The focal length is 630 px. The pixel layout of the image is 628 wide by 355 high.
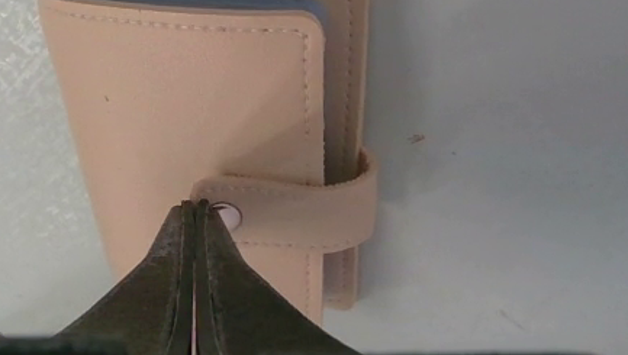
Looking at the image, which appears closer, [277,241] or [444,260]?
[277,241]

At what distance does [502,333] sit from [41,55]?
0.153m

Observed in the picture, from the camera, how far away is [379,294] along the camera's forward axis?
19.3 cm

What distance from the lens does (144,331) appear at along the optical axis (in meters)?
0.076

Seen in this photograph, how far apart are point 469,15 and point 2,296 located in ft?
0.725

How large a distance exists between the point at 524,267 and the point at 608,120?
47 mm

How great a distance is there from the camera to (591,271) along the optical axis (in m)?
0.169

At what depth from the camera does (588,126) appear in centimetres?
14.5

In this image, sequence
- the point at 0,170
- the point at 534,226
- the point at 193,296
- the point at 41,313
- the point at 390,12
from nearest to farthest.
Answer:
the point at 193,296
the point at 390,12
the point at 534,226
the point at 0,170
the point at 41,313

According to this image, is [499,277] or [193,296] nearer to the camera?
[193,296]

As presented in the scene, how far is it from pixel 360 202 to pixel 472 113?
0.105ft

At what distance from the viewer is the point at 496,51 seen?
13.9 cm

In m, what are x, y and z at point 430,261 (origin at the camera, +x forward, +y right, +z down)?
(0.180, 0.030, 0.023)

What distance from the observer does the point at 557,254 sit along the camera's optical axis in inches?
6.63

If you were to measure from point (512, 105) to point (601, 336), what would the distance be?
0.247 ft

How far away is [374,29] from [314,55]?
2.4cm

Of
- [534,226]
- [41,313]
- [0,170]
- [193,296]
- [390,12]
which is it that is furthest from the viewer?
[41,313]

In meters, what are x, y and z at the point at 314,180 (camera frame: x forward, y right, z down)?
(0.143, -0.001, 0.001)

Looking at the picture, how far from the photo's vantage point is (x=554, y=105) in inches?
5.66

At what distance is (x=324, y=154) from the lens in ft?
0.453

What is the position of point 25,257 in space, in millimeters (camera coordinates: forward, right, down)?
(230, -112, 32)

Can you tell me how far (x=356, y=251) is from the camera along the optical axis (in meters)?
0.178

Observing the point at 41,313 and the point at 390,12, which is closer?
the point at 390,12
